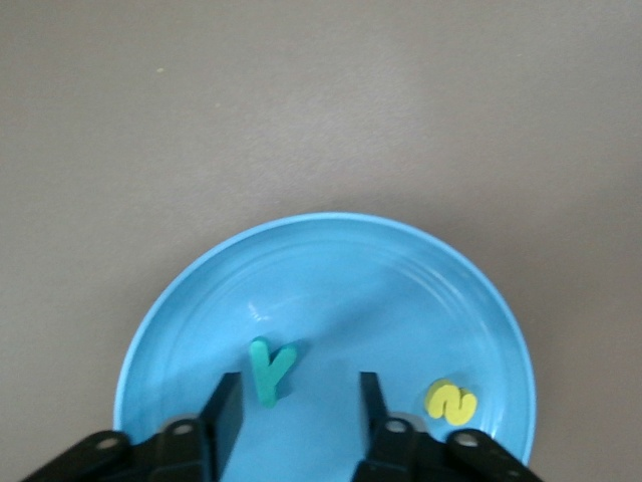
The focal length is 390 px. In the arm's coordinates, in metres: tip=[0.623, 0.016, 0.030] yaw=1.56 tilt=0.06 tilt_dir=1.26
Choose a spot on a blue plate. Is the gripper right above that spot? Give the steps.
Blue plate: pixel (331, 271)
Going straight down, the gripper lands at: (300, 363)
Offset right in the picture ≈ 0.017 m
Offset up in the picture ≈ 0.046 m
Picture right, in the arm's axes = (cos(yaw), sin(yaw)) = (cos(1.56), sin(1.56)) = (0.011, 1.000)
Picture up, in the arm's axes = (-sin(yaw), cos(yaw)) = (-1.000, 0.011)
Move = offset right × picture right + offset up × picture up = 0.017 × (0.011, 1.000) + 0.046 × (-1.000, 0.011) = (-0.046, 0.018) m
Target = tip + move = (0.623, 0.016) + (-0.046, 0.018) = (0.577, 0.034) m
Distance to move = √((-0.046)² + 0.018²) = 0.049 m
Lined up (within 0.02 m)? 0.049 ≥ 0.02, so no
